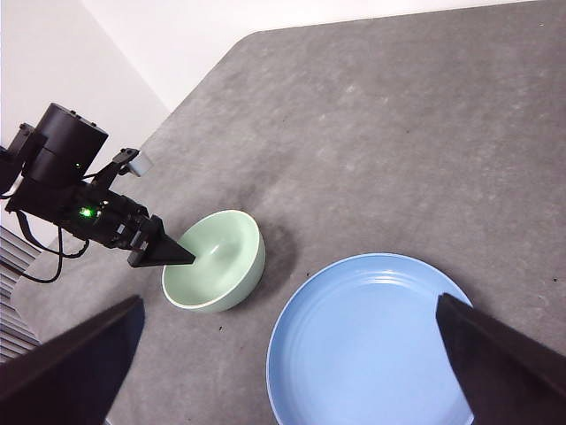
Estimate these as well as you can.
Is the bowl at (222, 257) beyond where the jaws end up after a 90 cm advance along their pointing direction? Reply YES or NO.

NO.

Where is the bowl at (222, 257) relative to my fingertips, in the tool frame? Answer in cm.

Left by 9.1 cm, down by 17.9 cm and forward by 37.3 cm.

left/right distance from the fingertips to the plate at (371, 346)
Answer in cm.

Right by 7.6 cm.

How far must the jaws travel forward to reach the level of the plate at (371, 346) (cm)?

~20.0 cm.

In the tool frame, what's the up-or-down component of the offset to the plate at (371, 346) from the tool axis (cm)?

Down by 18.2 cm.

